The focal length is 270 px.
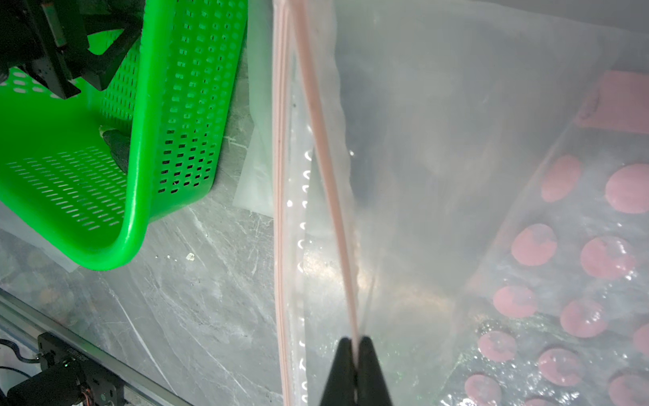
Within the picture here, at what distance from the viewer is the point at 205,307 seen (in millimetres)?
323

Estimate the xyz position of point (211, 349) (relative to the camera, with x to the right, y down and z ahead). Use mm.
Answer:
(-130, 160, 330)

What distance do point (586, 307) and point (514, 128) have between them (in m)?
0.116

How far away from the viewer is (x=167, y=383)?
380mm

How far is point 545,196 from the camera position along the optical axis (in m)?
0.156

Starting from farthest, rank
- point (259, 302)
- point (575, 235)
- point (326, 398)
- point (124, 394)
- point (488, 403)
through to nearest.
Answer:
point (124, 394)
point (259, 302)
point (488, 403)
point (575, 235)
point (326, 398)

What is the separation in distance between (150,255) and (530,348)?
0.397 meters

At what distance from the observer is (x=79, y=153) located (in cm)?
31.3

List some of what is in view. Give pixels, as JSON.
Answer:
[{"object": "zip-top bag", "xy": [491, 182]}, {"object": "zipper", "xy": [324, 173]}]

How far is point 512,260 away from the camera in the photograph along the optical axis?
0.170 metres

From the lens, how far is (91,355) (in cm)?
45.1

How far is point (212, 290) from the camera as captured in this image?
313mm

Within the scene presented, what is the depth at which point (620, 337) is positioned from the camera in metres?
0.153

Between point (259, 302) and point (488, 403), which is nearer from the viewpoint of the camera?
point (488, 403)

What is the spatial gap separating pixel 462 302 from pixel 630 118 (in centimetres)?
14.4

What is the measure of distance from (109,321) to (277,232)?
0.345m

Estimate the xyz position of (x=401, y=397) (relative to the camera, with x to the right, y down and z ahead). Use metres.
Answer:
(0.067, 0.157, 0.230)

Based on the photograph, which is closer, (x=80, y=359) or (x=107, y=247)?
(x=107, y=247)
